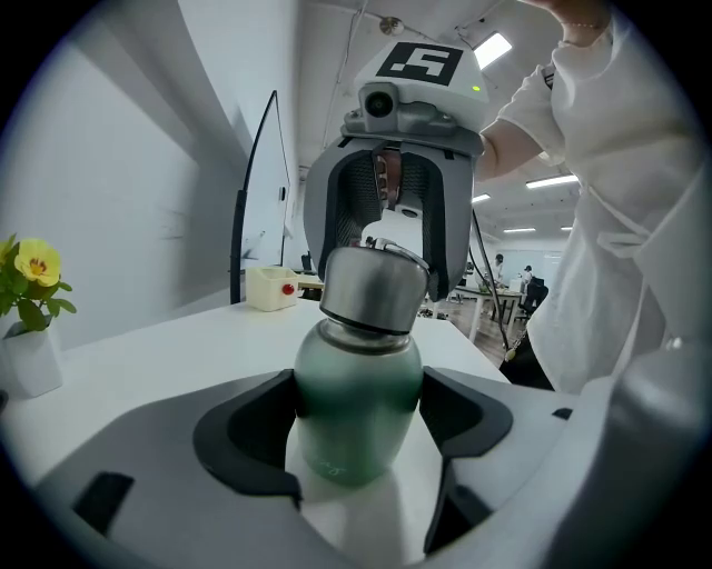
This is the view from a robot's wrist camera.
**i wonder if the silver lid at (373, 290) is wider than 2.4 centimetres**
yes

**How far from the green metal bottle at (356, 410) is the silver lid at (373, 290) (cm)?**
6.0

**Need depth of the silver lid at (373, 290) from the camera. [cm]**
7.0

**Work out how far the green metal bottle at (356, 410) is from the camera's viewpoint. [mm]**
71

